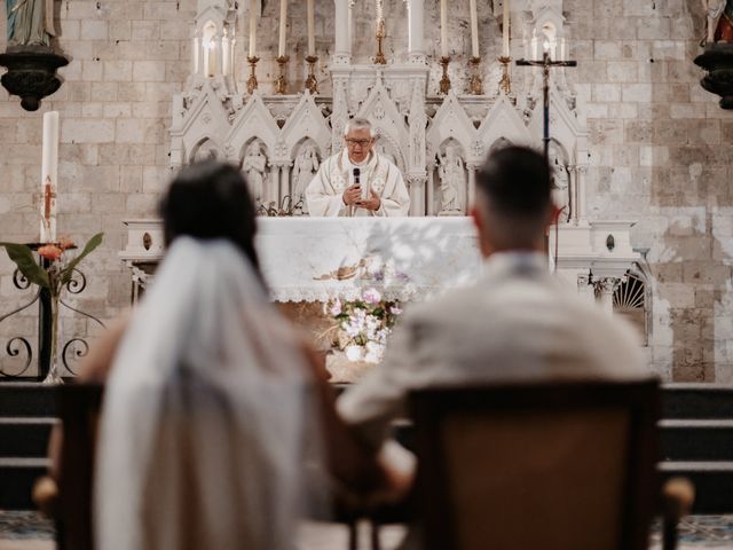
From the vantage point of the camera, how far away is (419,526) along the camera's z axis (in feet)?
6.21

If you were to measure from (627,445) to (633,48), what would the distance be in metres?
9.08

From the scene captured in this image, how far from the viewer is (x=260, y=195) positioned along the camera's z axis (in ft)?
28.6

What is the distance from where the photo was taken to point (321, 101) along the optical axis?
8953 mm

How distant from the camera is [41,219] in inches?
248

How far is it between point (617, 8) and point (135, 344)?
9.36 m

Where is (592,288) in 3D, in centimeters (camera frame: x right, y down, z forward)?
(193, 11, 852)

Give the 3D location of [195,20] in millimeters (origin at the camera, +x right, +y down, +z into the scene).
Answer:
(-1586, -2360, 9242)

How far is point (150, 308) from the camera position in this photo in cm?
197

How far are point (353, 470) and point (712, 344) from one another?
8.68m

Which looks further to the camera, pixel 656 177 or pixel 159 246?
pixel 656 177

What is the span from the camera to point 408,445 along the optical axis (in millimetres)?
4770

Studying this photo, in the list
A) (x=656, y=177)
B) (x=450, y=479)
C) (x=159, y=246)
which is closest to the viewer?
(x=450, y=479)

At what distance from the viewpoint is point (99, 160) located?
1025cm

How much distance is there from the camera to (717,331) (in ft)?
32.8

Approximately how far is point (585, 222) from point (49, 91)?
217 inches

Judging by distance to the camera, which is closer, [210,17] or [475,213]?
[475,213]

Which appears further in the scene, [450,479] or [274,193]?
[274,193]

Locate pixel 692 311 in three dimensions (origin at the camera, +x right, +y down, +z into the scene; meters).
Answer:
(3.27, 0.36, 10.00)

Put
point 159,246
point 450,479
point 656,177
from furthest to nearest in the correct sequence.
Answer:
point 656,177, point 159,246, point 450,479

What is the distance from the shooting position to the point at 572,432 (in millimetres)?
1834

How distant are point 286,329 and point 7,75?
882cm

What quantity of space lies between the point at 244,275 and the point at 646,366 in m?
8.61
